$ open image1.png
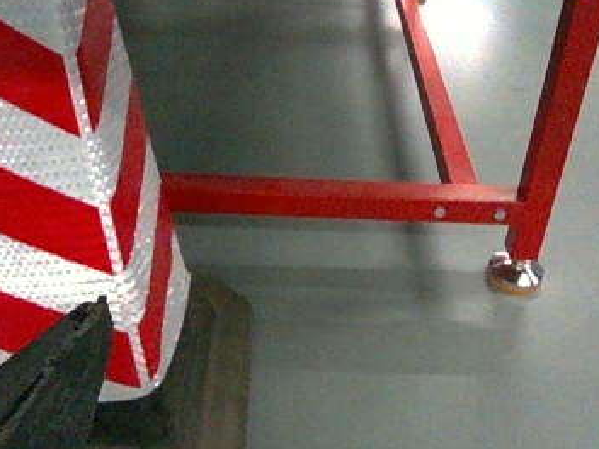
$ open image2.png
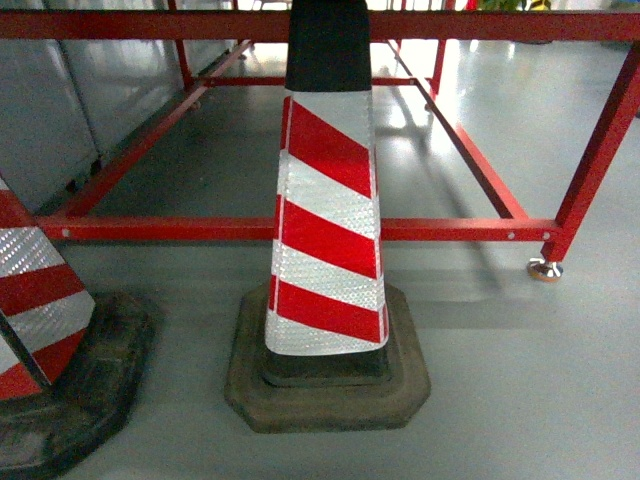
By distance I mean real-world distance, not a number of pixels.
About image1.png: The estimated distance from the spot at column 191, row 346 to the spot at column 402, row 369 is twenty-five centimetres.
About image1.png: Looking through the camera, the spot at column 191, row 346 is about seventy-nine centimetres away.
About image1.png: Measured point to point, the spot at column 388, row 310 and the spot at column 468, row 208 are seventeen centimetres apart.
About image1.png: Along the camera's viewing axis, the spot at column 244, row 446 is seventy-two centimetres out.
